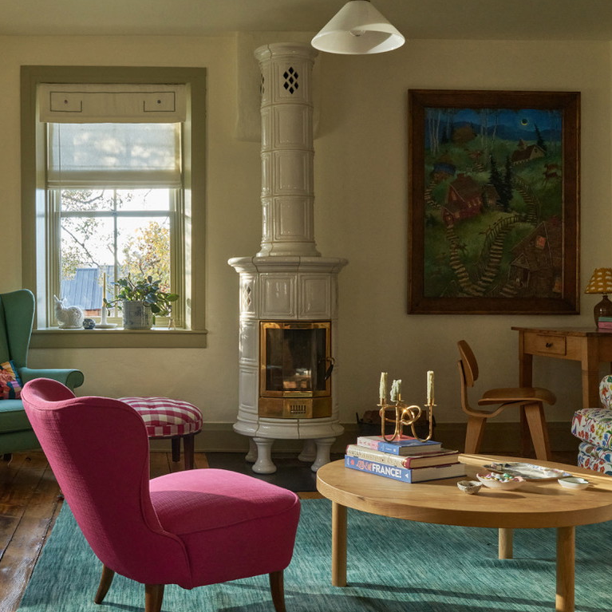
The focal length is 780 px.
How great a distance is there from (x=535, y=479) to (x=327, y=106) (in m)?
3.27

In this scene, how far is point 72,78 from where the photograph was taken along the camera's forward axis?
513 centimetres

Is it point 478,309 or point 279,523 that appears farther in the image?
point 478,309

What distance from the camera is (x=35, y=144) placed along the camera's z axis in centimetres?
513

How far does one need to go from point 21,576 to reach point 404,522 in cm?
164

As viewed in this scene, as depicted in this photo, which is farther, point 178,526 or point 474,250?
point 474,250

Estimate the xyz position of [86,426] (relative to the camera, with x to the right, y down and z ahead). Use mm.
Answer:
(-597, 328, 2123)

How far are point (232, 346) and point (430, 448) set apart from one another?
270cm

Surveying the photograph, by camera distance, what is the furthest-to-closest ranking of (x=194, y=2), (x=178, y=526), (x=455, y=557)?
1. (x=194, y=2)
2. (x=455, y=557)
3. (x=178, y=526)

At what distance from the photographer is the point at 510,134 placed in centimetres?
530

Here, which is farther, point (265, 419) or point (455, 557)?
point (265, 419)

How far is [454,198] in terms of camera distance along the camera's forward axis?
17.3 feet

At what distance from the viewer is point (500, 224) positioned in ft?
17.4

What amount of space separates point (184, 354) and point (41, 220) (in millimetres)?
1313

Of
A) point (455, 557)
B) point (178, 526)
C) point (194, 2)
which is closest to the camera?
point (178, 526)

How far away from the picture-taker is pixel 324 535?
3.37m

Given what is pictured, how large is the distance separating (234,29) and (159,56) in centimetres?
53

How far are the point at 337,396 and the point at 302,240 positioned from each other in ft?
3.13

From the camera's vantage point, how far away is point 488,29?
5085 millimetres

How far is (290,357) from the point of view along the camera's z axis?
15.1 feet

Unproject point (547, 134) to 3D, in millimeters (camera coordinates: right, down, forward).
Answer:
(1636, -1161, 5324)

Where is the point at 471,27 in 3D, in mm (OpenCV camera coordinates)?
(1063, -1783, 5032)

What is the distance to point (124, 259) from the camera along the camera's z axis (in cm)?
539
